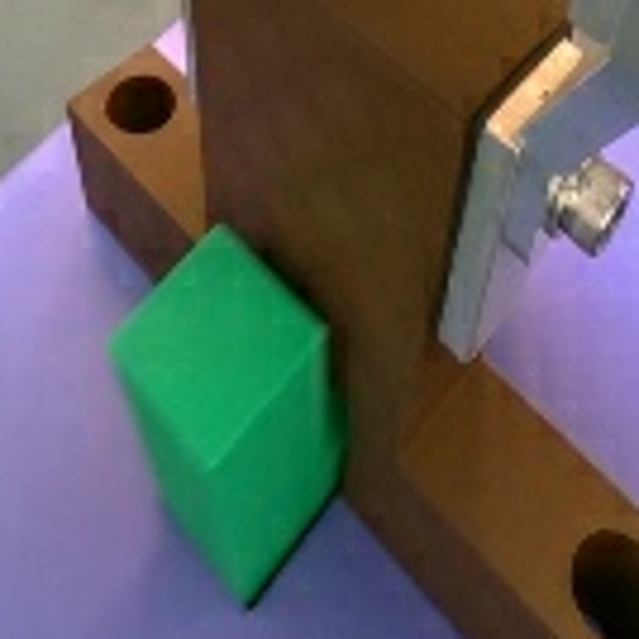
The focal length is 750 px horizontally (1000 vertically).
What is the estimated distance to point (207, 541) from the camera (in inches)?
6.47

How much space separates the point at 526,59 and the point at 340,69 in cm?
2.9

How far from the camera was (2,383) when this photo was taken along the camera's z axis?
200 millimetres

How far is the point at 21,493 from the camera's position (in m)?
0.19

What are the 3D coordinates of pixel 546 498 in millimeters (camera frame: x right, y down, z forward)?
(50, 29, 165)

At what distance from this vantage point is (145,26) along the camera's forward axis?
13.47 inches

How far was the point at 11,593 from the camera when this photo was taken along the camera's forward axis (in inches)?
6.92

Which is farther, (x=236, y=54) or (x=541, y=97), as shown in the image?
(x=236, y=54)

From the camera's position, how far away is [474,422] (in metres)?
0.17

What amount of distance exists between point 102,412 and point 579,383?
0.414 ft

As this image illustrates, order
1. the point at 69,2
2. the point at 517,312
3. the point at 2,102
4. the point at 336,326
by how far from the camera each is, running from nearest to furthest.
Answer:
the point at 336,326
the point at 517,312
the point at 2,102
the point at 69,2

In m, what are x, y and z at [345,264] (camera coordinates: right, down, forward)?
(0.005, -0.008, 0.148)

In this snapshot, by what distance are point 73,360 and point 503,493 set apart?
116 millimetres

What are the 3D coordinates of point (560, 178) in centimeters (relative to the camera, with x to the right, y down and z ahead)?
(3.6, -1.6, 11.2)

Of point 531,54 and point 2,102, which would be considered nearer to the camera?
point 531,54

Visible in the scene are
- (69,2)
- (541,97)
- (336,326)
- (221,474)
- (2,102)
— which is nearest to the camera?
(541,97)

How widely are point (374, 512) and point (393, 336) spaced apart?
0.04 meters

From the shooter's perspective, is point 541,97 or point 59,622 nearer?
point 541,97

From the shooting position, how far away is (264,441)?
0.470 ft

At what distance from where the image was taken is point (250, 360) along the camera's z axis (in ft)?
0.46

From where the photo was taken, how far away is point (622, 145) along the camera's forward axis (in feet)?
0.77

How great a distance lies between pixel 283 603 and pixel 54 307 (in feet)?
0.30

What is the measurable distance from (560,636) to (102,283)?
140mm
